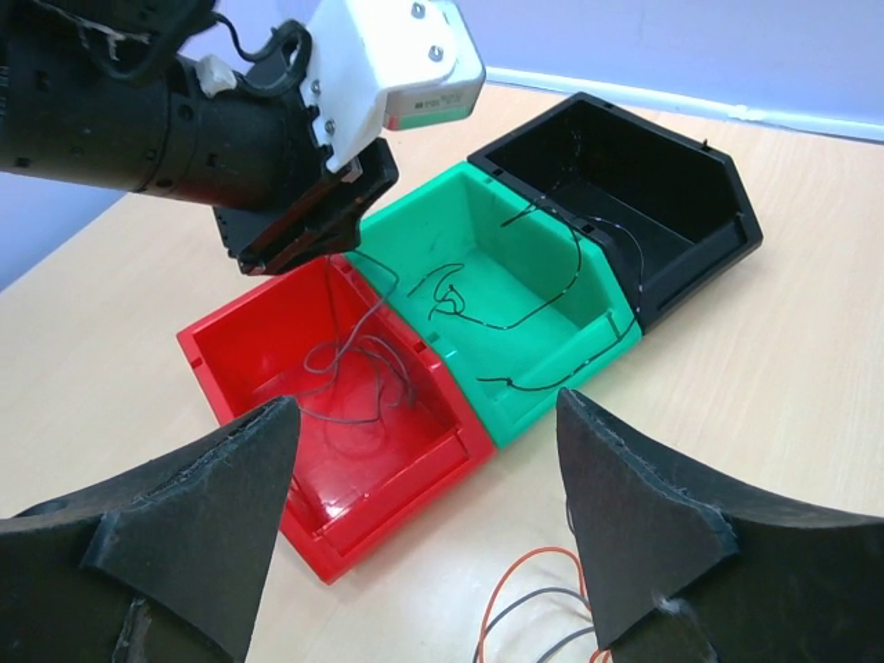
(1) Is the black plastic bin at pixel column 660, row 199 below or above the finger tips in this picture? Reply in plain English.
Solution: The black plastic bin at pixel column 660, row 199 appears above the finger tips in the picture.
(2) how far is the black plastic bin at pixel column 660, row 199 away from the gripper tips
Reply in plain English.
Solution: Distance from the fingertips to the black plastic bin at pixel column 660, row 199: 34.3 centimetres.
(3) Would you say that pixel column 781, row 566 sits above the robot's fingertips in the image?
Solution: No.
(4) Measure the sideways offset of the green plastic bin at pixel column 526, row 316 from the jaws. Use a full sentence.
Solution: The side-to-side move that centers the gripper on the green plastic bin at pixel column 526, row 316 is 6.7 centimetres right.
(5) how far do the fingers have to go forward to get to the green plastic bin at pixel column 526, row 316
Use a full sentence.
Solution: The remaining forward travel before the fingers are even with the green plastic bin at pixel column 526, row 316 is 18.8 centimetres.
